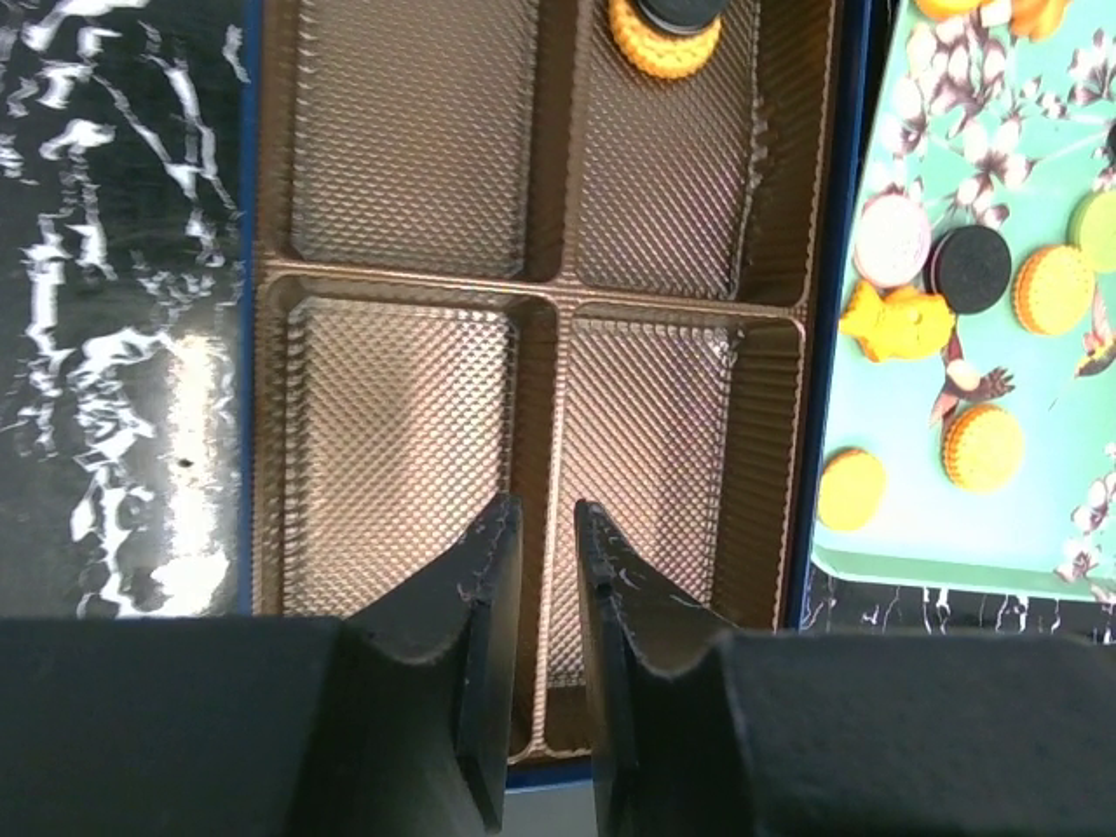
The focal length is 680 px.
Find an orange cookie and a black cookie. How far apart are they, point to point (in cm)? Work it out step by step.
Orange cookie: pixel (665, 56), depth ~ 27.3 cm
Black cookie: pixel (970, 260), depth ~ 34.2 cm
Offset in the image plane ~ 17.8 cm
Depth offset = 34.2 - 27.3 = 6.9 cm
Straight-line distance = sqrt(offset in the image plane**2 + depth offset**2) = sqrt(17.8**2 + 6.9**2) = 19.1 cm
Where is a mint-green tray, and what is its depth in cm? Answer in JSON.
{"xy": [989, 117], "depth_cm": 34.6}
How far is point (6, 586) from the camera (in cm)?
25.7
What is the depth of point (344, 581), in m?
0.273
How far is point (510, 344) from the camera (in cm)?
28.1
